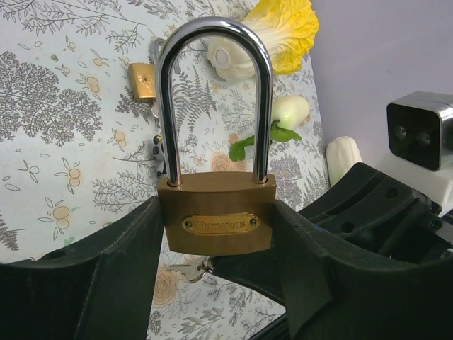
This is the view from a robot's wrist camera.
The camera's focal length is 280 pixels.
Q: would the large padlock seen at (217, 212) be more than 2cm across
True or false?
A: True
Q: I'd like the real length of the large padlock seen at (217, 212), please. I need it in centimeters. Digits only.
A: 10.5
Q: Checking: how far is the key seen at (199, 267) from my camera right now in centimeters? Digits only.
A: 17.6
